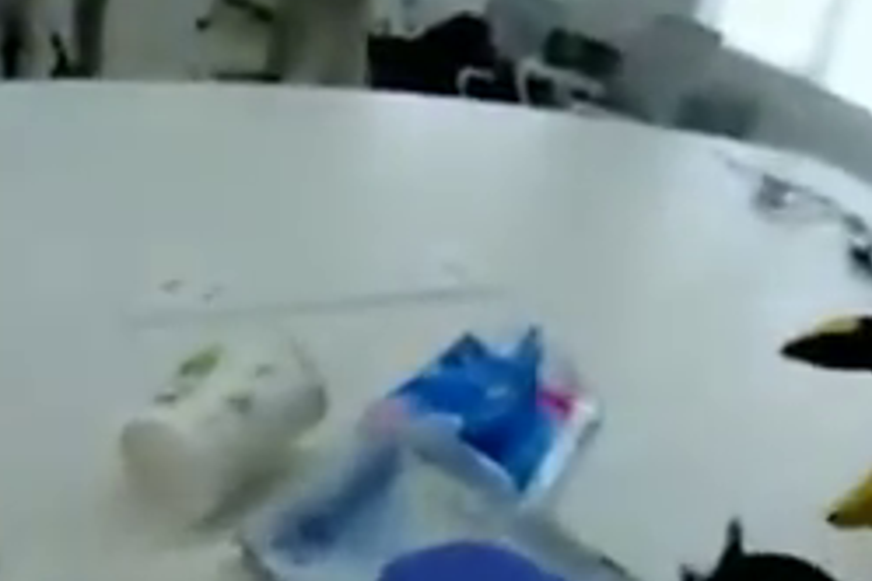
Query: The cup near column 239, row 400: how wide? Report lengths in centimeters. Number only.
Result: 5.7
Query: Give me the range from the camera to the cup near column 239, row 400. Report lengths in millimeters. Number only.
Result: 315
